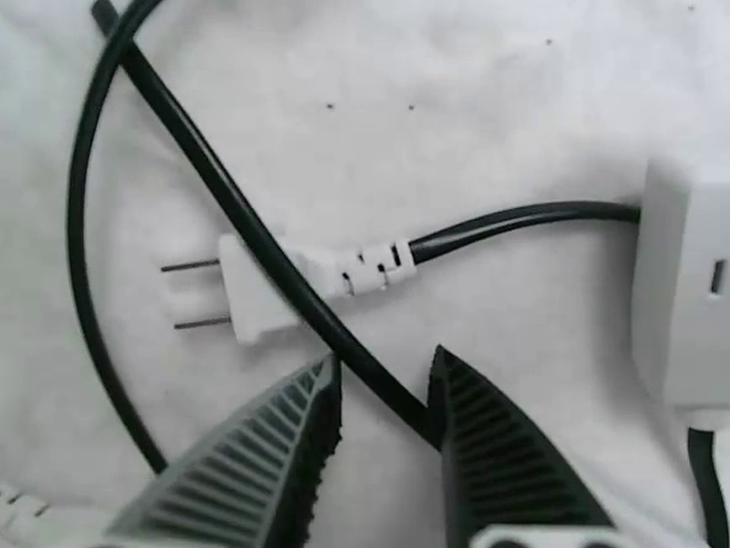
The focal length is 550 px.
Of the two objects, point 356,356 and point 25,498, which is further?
point 25,498

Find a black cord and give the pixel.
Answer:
[214,181]

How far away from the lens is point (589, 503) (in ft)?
0.27

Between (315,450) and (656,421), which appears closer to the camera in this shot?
(315,450)

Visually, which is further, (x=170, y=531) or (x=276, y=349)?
(x=276, y=349)

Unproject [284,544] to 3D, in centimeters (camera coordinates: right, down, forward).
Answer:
(-1.2, 4.0, 8.3)

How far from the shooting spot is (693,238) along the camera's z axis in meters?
0.10

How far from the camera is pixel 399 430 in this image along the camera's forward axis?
0.13m

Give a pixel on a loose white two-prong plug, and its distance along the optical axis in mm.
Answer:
(259,293), 118 mm

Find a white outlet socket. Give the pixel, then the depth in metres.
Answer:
(707, 291), 0.100 metres

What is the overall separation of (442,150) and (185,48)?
0.196 feet

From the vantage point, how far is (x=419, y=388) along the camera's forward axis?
132 mm

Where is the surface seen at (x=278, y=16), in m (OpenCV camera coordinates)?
(-0.018, -0.055, 0.119)

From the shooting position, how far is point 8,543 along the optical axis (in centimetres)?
14.4

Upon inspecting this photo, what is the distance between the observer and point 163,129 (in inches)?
4.88

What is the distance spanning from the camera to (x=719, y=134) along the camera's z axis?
0.390 ft

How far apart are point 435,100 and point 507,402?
0.07 meters

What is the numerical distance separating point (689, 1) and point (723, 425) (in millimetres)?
90

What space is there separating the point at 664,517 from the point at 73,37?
0.17 meters

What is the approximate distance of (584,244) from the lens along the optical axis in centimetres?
12.4
